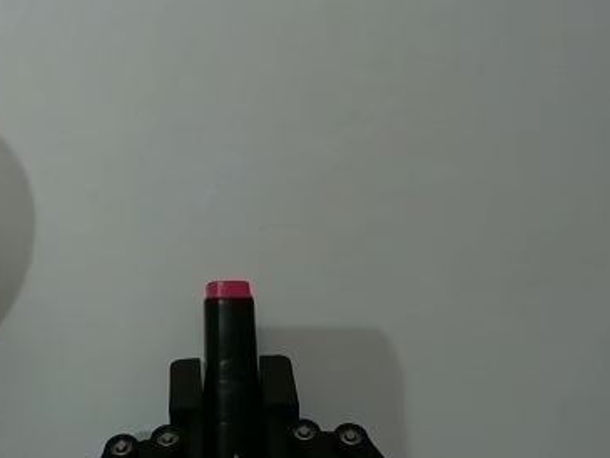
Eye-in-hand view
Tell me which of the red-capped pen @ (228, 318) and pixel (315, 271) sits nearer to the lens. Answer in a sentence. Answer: The red-capped pen @ (228, 318) sits closer.
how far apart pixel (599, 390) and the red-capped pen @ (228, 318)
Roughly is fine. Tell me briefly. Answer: About 13 centimeters apart.
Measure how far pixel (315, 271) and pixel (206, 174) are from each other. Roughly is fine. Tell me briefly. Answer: About 5 centimeters, straight-line.
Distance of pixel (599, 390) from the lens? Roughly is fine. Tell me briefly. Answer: Somewhere near 22 centimeters.
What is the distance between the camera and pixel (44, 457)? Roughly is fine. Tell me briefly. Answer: Around 18 centimeters.
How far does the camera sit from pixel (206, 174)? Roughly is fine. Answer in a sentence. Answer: It's roughly 21 centimeters from the lens.
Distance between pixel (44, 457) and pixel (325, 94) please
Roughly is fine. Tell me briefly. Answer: About 15 centimeters apart.
